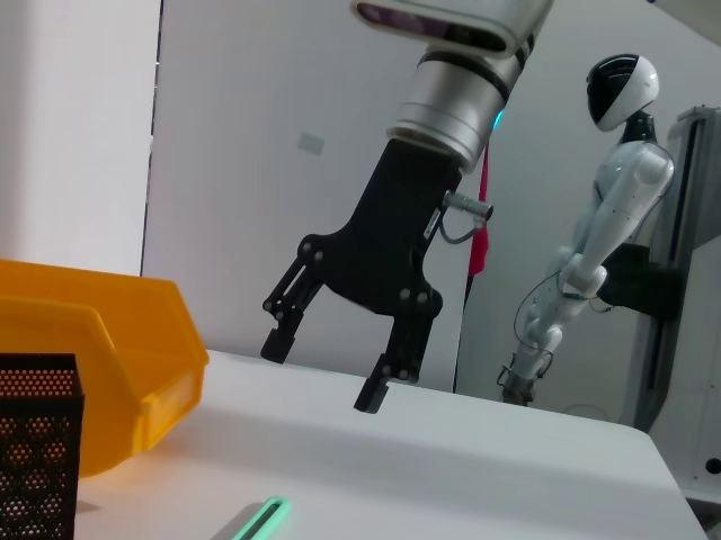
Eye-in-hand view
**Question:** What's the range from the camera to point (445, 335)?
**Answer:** around 79.4 centimetres

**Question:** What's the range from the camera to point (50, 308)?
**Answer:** around 41.4 centimetres

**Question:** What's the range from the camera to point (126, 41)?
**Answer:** around 74.5 centimetres

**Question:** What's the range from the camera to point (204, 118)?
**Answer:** around 80.8 centimetres

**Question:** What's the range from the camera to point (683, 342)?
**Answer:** around 179.0 centimetres

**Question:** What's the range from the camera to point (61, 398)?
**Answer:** around 29.3 centimetres

